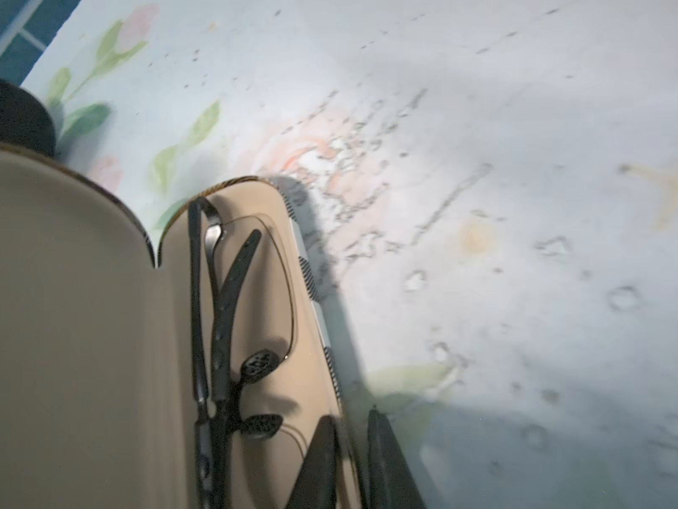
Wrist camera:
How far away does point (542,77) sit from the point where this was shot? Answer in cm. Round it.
I'd estimate 11 centimeters.
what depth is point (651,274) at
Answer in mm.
It's 84 millimeters away.
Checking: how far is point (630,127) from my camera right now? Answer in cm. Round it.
10 centimeters from the camera.
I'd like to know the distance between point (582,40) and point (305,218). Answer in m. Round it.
They're about 0.13 meters apart.
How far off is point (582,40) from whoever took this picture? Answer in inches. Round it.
That's 4 inches.
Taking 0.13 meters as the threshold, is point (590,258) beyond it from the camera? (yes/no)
No.
